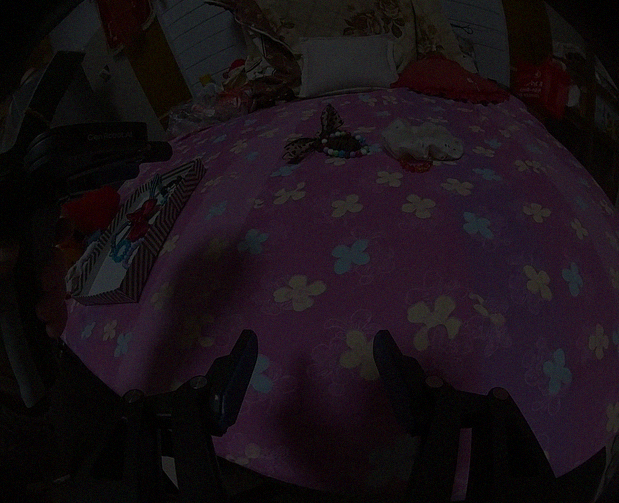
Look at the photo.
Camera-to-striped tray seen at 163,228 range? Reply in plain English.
Close to 32.7 cm.
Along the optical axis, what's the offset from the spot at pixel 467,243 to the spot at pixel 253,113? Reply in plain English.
About 49.6 cm further away.
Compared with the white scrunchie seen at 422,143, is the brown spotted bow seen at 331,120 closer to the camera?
nope
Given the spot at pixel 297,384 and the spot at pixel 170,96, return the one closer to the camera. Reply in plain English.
The closer one is the spot at pixel 297,384.
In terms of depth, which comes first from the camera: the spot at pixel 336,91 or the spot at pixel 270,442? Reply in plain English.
Closer: the spot at pixel 270,442
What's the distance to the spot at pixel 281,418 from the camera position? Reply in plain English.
Somewhere near 15.3 cm.
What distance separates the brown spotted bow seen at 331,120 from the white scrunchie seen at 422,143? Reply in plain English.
That's roughly 18.3 cm.
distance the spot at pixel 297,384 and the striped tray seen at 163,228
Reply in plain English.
Looks like 32.1 cm.
